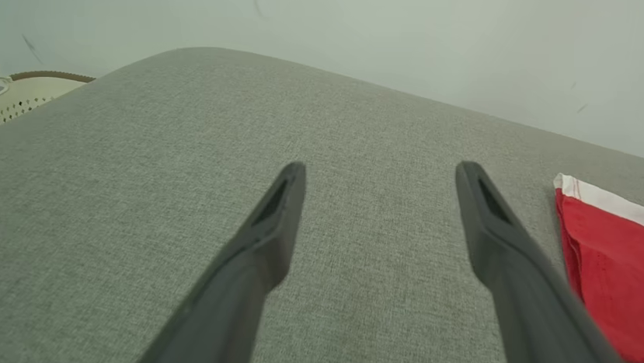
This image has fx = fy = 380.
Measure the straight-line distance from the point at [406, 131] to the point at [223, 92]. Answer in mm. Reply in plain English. Straight-line distance, the point at [406, 131] to the point at [223, 92]: 174 millimetres.
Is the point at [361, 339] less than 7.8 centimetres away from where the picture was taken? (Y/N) N
